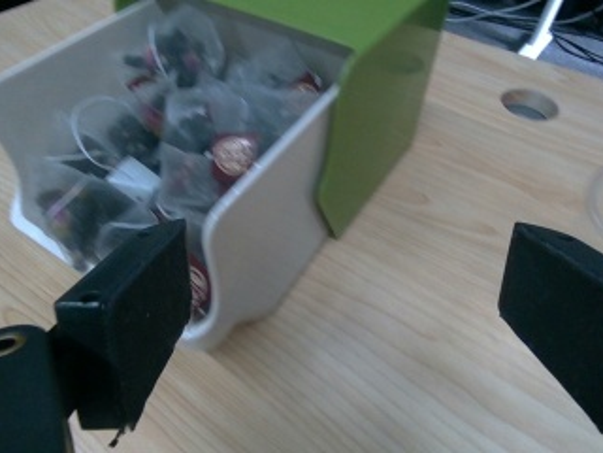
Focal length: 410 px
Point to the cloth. I'd need a view that shows the cloth, and this one doesn't.
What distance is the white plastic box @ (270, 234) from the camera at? Somewhere near 0.180 metres.
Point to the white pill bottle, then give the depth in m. I can't tell, because I don't see any white pill bottle.
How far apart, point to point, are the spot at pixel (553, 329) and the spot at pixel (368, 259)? My estimate is 0.179 metres.
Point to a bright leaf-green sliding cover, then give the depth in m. (377, 93), 0.206 metres
